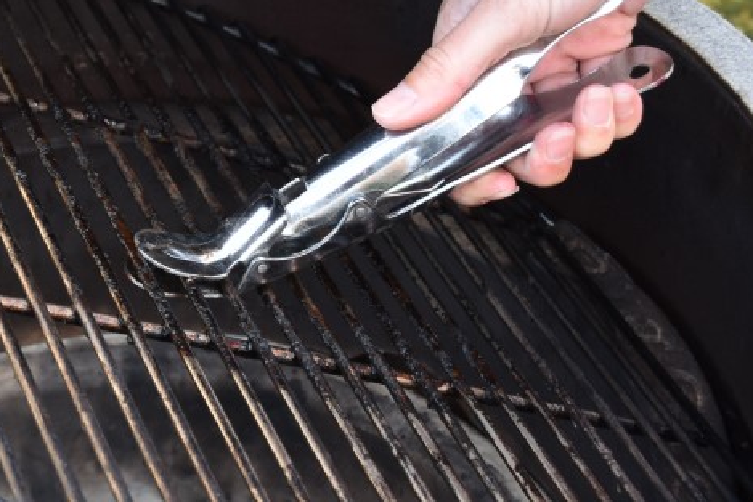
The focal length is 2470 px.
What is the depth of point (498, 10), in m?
0.788
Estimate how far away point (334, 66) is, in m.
0.991
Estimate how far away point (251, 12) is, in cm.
98.5
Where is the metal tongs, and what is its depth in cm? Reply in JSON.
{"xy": [390, 170], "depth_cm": 79.3}
